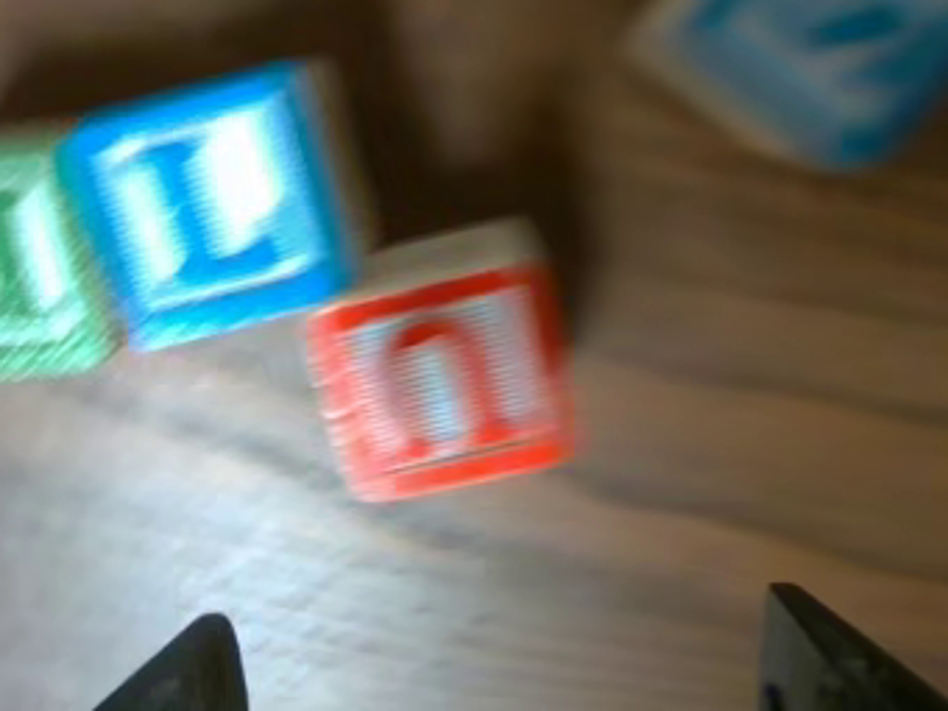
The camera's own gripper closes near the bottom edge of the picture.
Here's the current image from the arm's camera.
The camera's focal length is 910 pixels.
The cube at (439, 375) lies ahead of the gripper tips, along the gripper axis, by 4.2 cm.
